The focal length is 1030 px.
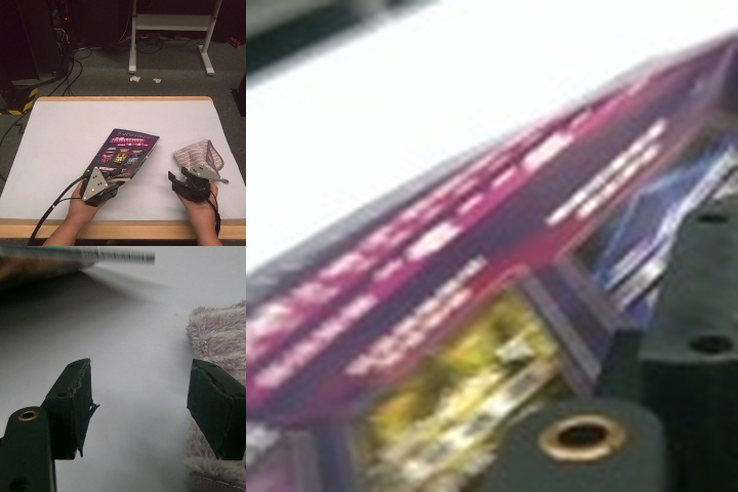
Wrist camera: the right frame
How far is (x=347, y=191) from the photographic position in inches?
14.72

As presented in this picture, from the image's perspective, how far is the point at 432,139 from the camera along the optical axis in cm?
38.8

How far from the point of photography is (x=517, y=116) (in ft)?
1.27

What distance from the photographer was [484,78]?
422 mm

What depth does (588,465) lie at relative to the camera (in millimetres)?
69

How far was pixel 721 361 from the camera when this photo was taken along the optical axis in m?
0.08

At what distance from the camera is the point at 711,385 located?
0.08 meters
